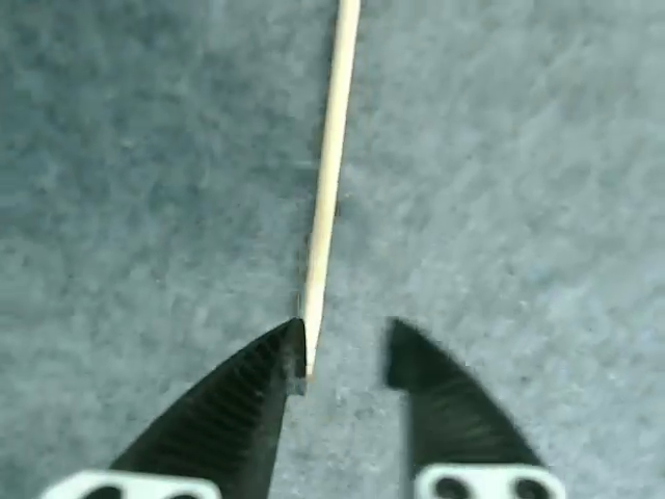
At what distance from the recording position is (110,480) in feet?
0.239

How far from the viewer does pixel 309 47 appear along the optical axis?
0.466 feet

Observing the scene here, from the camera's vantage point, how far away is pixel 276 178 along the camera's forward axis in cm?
14.6

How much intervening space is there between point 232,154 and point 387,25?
61 millimetres

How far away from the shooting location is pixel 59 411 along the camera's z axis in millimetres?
149

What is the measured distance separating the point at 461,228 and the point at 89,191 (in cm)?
11.4

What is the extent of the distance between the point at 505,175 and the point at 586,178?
0.093 ft

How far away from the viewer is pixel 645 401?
0.549 feet

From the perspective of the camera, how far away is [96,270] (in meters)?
0.141

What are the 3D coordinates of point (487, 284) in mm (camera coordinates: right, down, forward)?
(47, 11, 157)

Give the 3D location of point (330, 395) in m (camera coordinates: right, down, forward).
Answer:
(-0.005, 0.048, 0.156)

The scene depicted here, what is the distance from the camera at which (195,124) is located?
140 millimetres

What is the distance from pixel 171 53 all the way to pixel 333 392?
116 mm

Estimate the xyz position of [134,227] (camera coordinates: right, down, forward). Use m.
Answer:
(-0.064, -0.007, 0.142)

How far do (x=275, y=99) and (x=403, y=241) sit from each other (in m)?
0.059

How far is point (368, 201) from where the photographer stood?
149mm

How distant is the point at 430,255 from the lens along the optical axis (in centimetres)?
15.3

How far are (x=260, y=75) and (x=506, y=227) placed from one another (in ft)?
0.299
